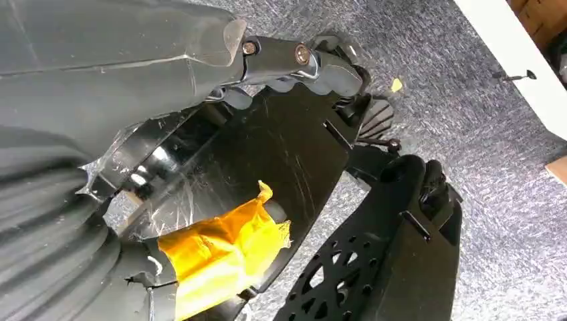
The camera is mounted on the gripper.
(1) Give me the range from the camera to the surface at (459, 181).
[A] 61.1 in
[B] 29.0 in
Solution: [B]
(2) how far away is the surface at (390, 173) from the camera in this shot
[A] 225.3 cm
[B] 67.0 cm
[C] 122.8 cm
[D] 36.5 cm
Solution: [D]
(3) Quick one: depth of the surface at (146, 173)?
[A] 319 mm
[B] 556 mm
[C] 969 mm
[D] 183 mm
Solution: [D]
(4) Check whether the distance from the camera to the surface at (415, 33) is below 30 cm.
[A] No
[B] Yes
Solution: [A]
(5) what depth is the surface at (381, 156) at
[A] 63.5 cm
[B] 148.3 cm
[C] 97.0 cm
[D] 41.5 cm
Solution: [D]
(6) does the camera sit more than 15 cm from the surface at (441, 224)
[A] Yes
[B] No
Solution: [A]
